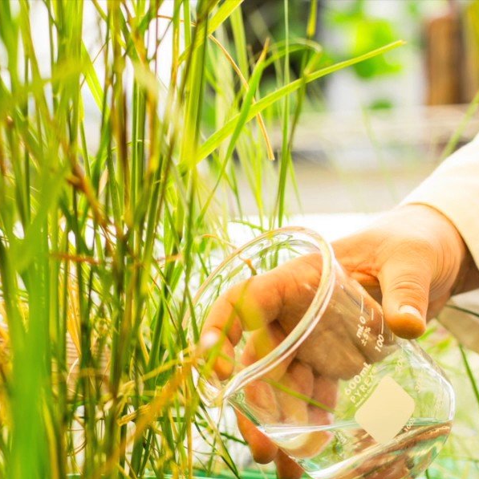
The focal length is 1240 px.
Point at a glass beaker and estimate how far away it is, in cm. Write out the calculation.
Pixel: (318, 367)
Opposite edges: (221, 264), (420, 472)
Span in pixels = sqrt((420 - 221)**2 + (472 - 264)**2) = 288 px
Real span ~ 12.5 cm
Depth = focal length * real span / span in pixels = 1240 * 12.5 / 288 = 53.8 cm
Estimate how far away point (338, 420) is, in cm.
53.8
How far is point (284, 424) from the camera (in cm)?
53.1
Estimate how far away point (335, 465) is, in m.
0.53
